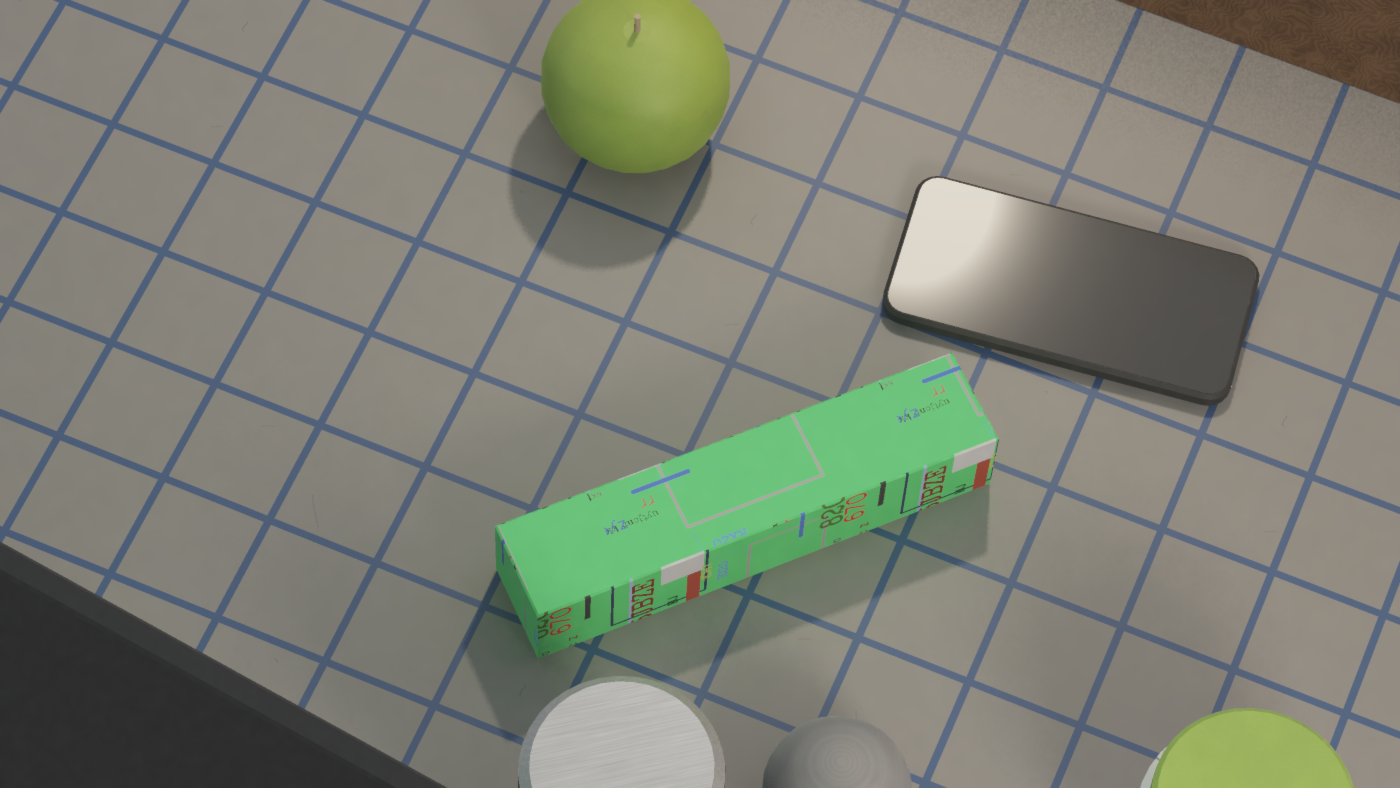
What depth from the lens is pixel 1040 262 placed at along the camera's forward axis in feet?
5.523

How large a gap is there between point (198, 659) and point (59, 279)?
627 millimetres

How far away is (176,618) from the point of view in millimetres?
1604

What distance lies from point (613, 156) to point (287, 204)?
5.47 inches

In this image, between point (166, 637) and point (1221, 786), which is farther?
point (1221, 786)

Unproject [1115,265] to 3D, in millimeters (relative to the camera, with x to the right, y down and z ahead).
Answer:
(170, -53, 1684)

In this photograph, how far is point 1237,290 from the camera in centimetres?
168.0

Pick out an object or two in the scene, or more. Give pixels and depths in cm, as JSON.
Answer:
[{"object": "phone", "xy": [1071, 290], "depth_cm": 167.8}]

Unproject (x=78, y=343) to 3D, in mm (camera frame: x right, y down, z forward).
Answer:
(-252, -20, 1661)

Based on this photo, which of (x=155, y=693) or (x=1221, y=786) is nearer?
(x=155, y=693)

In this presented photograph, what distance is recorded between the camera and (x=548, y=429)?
1.649 meters

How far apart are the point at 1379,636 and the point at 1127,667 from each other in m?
0.101

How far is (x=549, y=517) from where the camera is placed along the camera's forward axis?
158.7 centimetres

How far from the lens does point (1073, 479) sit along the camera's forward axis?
1645 mm

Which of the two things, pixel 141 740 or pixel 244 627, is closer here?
pixel 141 740

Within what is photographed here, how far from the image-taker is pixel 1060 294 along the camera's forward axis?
1.676 metres

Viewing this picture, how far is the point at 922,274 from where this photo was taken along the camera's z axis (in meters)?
1.679

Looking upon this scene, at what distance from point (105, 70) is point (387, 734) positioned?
12.92 inches
